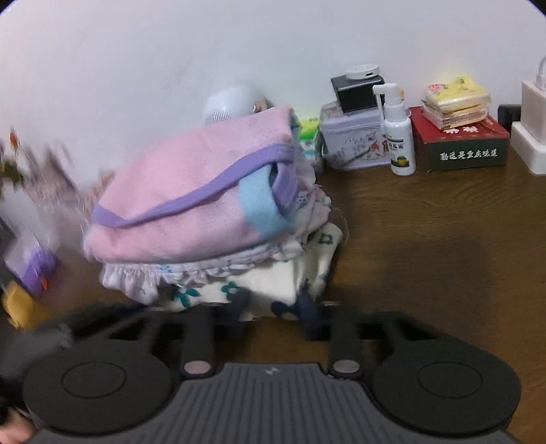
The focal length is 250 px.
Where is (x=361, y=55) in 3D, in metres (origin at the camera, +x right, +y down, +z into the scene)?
(0.101, -0.211, 0.232)

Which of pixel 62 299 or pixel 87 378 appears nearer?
pixel 87 378

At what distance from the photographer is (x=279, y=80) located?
29.0 cm

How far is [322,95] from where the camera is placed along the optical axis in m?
0.29

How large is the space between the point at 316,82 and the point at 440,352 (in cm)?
31.7

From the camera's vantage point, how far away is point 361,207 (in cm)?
22.0

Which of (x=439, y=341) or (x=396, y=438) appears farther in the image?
(x=439, y=341)

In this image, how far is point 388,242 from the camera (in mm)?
184

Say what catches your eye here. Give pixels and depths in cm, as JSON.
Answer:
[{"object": "brown table", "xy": [444, 239], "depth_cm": 16.4}, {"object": "lilac tin", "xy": [355, 143], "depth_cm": 23.5}, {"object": "white spray bottle", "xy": [399, 137], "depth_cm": 20.1}, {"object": "red box", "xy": [461, 143], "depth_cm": 17.9}]

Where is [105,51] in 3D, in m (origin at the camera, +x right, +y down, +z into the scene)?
(-0.296, -0.320, 0.279)

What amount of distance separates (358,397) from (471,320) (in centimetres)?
12.7

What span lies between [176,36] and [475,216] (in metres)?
0.42

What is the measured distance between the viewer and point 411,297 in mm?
148

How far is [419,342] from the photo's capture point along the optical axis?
63 millimetres

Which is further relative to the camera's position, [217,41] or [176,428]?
[217,41]

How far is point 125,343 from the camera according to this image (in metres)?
0.06

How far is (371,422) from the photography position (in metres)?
0.04

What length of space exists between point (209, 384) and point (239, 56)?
1.157ft
